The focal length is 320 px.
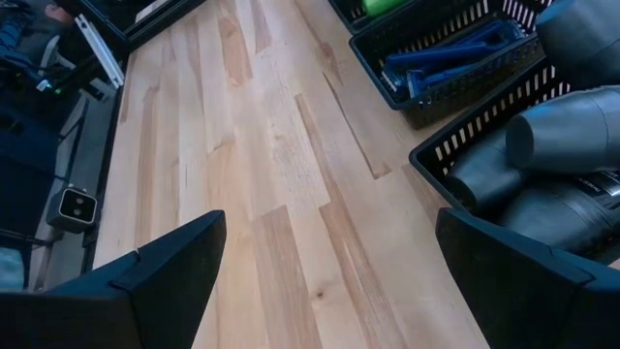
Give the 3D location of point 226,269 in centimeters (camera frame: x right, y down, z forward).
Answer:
(-7.8, 9.0, 30.1)

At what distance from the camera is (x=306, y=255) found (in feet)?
0.886

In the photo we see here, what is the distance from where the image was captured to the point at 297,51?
422mm

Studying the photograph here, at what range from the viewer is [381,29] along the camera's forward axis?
298mm

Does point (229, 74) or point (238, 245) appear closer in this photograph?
point (238, 245)

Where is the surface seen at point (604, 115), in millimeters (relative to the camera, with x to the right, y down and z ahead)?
(147, -29, 155)

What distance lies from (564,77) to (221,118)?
0.359 m

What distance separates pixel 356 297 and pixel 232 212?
160mm

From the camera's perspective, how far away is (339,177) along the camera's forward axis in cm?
29.6

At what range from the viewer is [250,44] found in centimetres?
48.5

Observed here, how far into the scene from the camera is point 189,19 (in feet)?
2.087

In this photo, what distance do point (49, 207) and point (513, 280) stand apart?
50.9 cm

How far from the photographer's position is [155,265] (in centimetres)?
6.7

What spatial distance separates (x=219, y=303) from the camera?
283 mm

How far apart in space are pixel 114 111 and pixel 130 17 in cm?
31.0

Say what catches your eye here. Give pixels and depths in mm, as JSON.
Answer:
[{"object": "grey bottles", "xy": [557, 145], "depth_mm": 161}]

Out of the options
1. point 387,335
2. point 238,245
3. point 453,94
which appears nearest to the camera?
point 387,335

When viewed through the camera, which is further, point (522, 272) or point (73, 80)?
point (73, 80)
